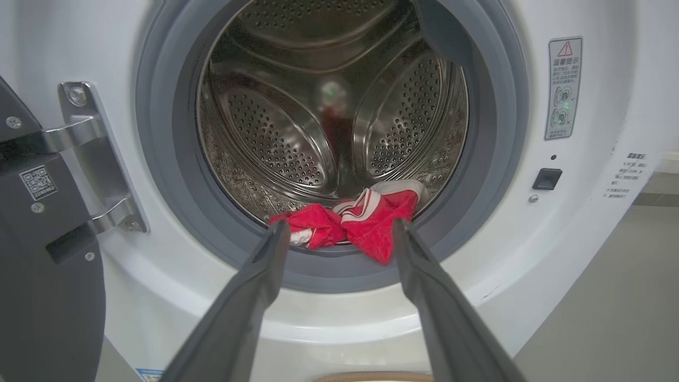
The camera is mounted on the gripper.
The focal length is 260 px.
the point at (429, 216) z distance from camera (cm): 32.0
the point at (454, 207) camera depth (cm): 28.6
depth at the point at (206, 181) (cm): 28.8
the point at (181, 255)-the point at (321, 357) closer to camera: point at (181, 255)
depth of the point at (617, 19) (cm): 16.8
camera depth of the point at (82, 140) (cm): 19.1
